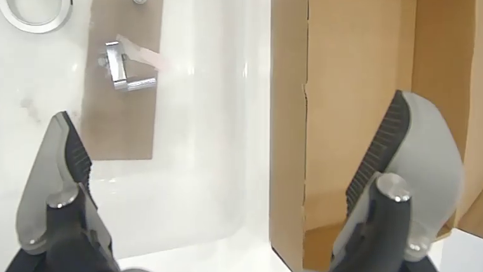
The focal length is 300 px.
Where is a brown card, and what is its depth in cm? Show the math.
Position in the image: (118, 121)
Opposite edges: (89, 30), (160, 35)
Apparent span = √((160 − 89)² + (35 − 30)²) = 71 px
Actual span ≈ 6.0 cm
Distance = focal length × actual span ÷ apparent span = 300 × 6.0 ÷ 71 = 25.4 cm
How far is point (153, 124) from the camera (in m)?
0.279
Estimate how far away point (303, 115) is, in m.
0.257
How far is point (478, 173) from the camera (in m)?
0.407
